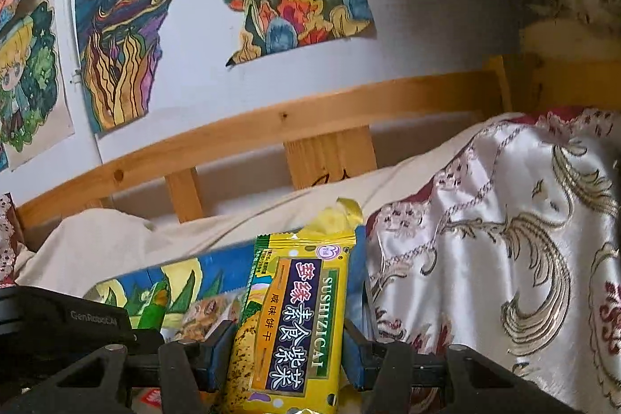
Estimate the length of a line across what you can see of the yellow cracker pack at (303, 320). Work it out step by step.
True size ≈ 4.3 cm
Opposite edges: (241, 314), (342, 325)
Apparent size = √((342 - 241)² + (325 - 314)²) = 102 px
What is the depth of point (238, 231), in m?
0.395
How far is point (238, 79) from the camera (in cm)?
47.2
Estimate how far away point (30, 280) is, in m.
0.412
